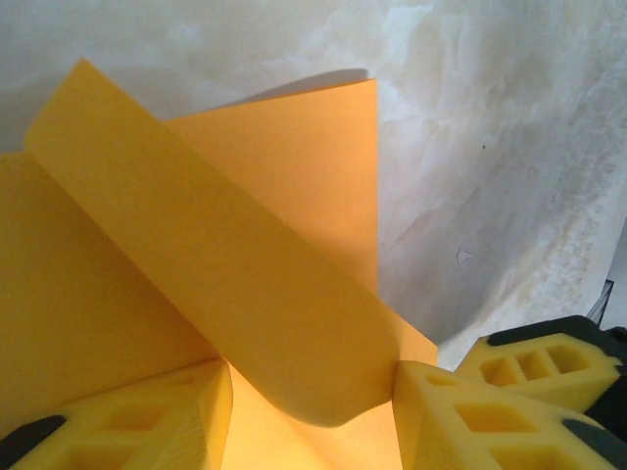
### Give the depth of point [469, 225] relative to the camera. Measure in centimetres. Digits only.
16.6

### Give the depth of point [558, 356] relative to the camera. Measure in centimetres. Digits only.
13.9

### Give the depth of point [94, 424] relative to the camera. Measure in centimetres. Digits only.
6.3

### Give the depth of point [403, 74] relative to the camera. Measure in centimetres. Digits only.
10.7

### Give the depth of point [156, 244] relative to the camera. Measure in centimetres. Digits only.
6.2

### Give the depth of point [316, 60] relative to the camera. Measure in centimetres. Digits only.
8.6

